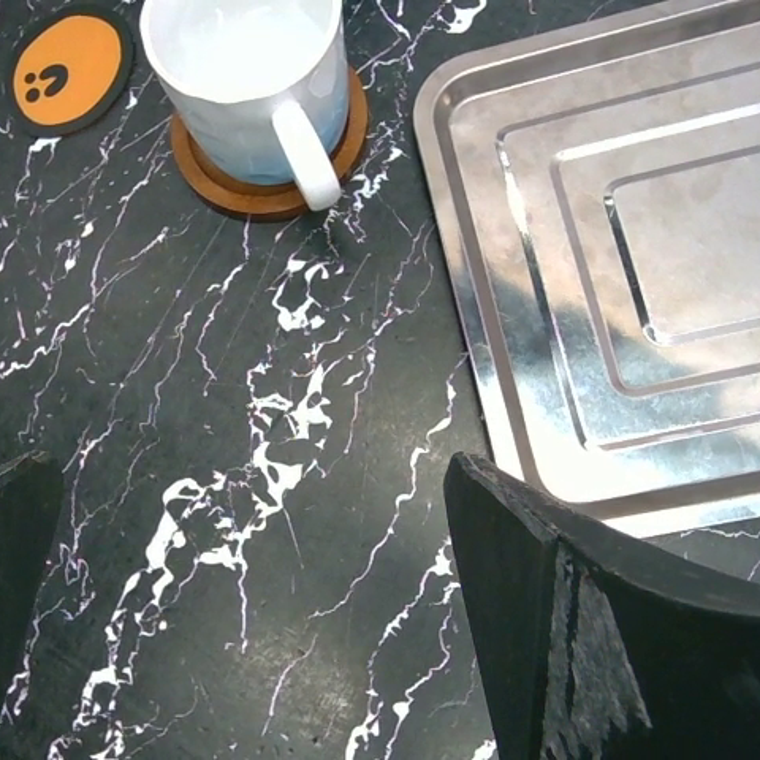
* **end effector tip to the white mug at 247,62 distance:** 21.3 cm
* **the orange paw-print coaster at 75,54 approach-axis distance ahead of gripper:** 34.3 cm
* **sideways alignment to the orange paw-print coaster at 75,54:** left by 11.6 cm
